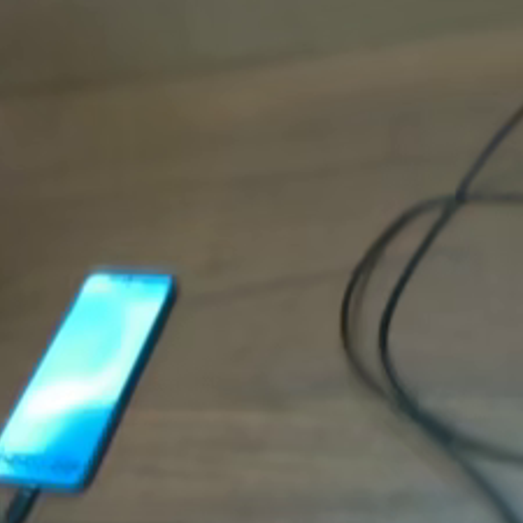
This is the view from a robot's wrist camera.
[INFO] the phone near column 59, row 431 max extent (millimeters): 159
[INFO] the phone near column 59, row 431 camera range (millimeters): 467
